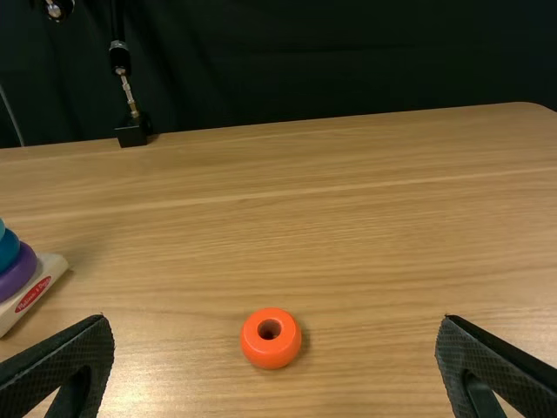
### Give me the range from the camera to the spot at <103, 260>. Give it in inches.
13.5 in

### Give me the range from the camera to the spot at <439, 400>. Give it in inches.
8.3 in

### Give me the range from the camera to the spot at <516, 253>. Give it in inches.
12.0 in

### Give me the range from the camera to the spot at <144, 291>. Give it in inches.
12.0 in

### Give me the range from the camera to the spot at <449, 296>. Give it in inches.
10.8 in

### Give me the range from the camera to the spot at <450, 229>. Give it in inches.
13.3 in

